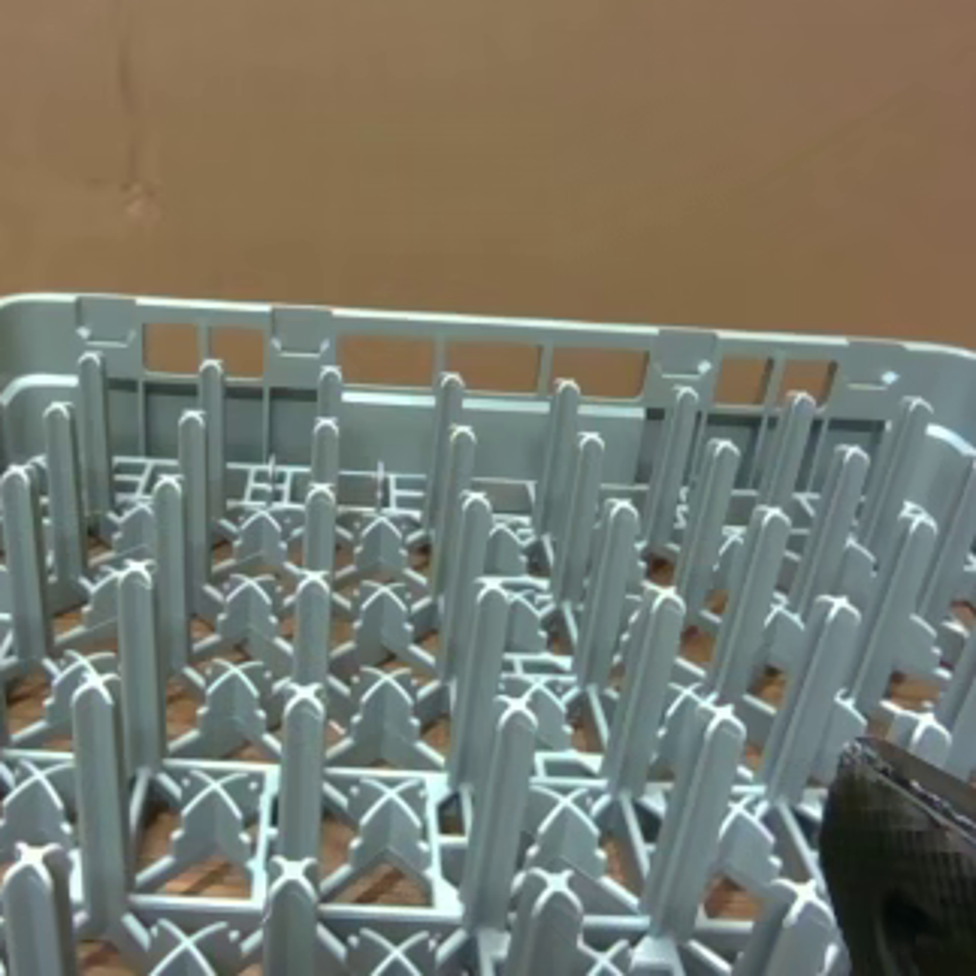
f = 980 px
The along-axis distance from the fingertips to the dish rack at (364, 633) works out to 24.0 cm.
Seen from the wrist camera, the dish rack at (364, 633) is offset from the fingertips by 0.3 cm right.
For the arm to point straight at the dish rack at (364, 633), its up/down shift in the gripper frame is 15.8 cm down.
